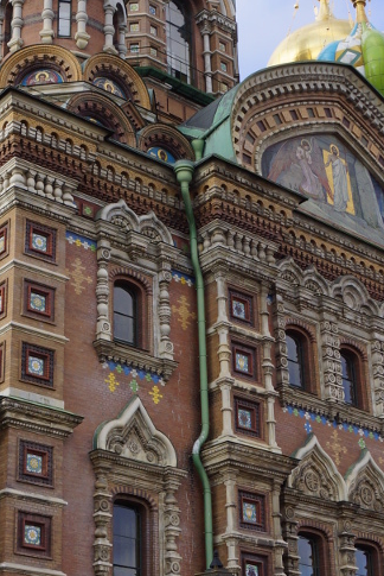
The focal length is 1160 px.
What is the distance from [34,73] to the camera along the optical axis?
1925 centimetres

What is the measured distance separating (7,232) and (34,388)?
2316 millimetres

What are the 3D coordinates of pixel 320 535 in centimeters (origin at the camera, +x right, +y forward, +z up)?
(196, 1786, -377)

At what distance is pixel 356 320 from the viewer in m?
20.2

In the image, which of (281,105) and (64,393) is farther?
(281,105)

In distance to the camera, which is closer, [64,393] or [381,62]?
[64,393]

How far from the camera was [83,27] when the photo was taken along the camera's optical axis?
798 inches

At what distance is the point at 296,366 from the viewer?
19.0 meters

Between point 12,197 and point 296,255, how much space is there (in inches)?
223

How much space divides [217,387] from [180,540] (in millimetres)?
2351

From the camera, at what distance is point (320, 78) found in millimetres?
21788

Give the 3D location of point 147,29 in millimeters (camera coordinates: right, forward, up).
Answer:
(-958, 24815, 5479)

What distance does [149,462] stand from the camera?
52.4ft

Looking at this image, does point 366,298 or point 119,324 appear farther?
point 366,298

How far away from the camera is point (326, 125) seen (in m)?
21.9

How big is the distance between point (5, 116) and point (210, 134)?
4.38 metres

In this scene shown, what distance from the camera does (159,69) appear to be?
23.9 metres

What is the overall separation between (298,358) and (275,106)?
4.64 meters

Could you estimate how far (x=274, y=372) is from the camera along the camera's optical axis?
710 inches

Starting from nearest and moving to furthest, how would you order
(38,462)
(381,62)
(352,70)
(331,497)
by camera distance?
(38,462)
(331,497)
(352,70)
(381,62)

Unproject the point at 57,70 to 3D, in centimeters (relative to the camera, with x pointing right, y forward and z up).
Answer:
(-223, 1918, 359)

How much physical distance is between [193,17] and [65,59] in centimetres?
850

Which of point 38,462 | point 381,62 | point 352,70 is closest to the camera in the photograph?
point 38,462
